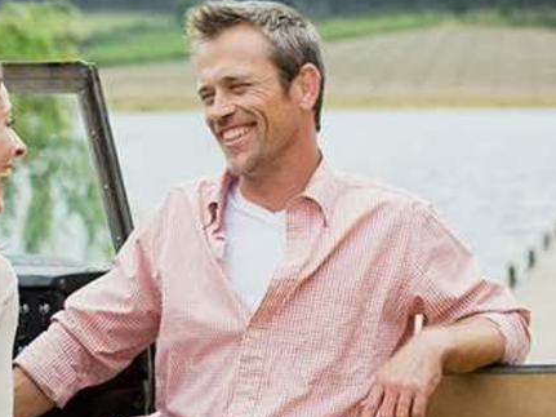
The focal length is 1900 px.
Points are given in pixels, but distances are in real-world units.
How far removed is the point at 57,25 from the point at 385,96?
186 ft

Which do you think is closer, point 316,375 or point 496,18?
point 316,375

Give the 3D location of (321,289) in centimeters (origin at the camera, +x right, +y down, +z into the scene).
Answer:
(6, 12, 270)

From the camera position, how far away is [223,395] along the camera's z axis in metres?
2.71

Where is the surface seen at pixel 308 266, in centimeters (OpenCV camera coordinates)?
(4, 8, 270)

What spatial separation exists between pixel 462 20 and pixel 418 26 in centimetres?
317

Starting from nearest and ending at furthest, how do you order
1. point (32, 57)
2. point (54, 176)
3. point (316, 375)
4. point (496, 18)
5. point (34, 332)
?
point (316, 375), point (34, 332), point (54, 176), point (32, 57), point (496, 18)

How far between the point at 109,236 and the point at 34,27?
12963 millimetres

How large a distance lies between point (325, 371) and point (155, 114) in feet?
212

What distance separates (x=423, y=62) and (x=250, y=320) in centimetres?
7049

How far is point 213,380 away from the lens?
2.74m

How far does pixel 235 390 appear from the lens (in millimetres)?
2682

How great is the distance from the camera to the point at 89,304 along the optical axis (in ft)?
9.65

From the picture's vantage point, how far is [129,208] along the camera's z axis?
3419 mm

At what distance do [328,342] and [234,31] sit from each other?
1.55 feet

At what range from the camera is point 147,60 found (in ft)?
193

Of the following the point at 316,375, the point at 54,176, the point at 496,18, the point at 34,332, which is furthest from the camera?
the point at 496,18

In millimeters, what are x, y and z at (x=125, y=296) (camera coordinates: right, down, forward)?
(-234, 135, 2908)

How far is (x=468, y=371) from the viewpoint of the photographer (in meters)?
2.63

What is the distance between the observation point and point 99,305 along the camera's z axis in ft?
9.63

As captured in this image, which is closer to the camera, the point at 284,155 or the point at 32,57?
the point at 284,155

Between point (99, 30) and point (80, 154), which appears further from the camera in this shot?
point (99, 30)

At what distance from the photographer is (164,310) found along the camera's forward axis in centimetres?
281
